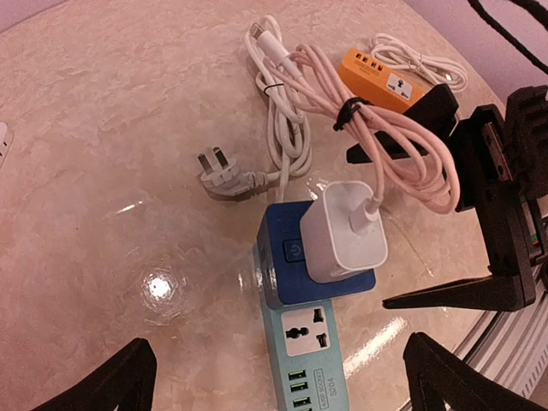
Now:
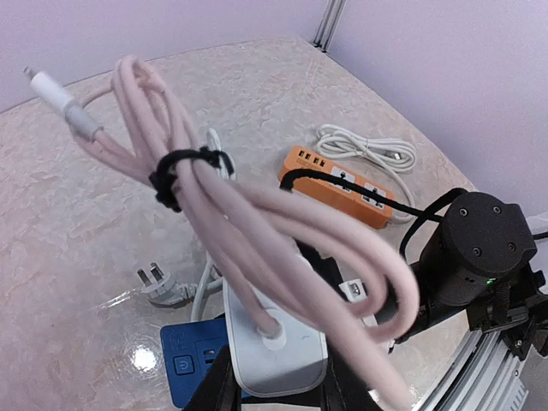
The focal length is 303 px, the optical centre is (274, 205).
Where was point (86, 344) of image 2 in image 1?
[117, 248]
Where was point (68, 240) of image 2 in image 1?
[99, 133]
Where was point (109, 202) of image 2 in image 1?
[147, 93]
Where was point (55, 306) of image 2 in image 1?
[81, 207]
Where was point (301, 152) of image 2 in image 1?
[358, 55]
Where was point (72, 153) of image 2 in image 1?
[104, 48]
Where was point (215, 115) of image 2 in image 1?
[262, 15]
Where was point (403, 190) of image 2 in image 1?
hidden
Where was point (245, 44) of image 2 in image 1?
out of view
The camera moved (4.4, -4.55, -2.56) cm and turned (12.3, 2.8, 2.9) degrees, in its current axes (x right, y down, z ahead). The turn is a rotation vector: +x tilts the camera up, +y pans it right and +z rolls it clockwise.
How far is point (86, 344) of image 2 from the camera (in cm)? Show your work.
In image 1: (117, 248)
Lens distortion: too large to triangulate
Depth by eye: about 23.5 cm
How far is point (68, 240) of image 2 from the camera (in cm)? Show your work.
In image 1: (99, 133)
Lens distortion: too large to triangulate
Depth by eye: about 28.9 cm
